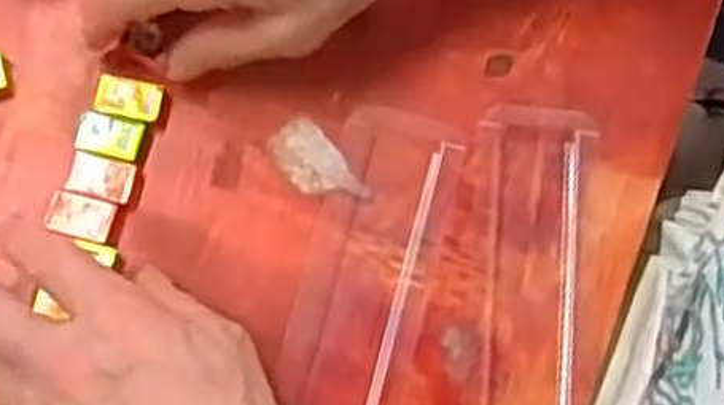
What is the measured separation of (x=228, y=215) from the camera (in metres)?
0.42

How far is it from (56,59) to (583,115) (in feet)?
0.70

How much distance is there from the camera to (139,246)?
0.41 meters

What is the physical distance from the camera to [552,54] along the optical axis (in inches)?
17.33

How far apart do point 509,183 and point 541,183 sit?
12mm

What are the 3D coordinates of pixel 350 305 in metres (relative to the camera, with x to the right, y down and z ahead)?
(-0.004, 0.040, 0.411)

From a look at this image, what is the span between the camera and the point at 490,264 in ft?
1.37

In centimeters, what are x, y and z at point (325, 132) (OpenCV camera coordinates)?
(-1.5, -2.8, 42.7)

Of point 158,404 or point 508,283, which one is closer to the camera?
point 158,404

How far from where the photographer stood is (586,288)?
1.351 feet

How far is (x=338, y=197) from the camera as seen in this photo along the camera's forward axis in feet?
1.38

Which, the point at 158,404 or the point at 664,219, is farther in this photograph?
the point at 664,219

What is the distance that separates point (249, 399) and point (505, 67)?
178mm

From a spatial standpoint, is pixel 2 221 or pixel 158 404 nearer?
pixel 158 404

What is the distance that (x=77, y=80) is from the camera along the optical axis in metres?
0.43

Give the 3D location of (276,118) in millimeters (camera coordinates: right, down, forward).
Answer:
(-35, -34, 430)

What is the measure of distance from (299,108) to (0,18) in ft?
0.43

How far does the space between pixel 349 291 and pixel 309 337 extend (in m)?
0.02

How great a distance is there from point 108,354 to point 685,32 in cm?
26.5

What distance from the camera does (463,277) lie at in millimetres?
416

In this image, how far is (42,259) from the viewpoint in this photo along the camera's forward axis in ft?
1.20
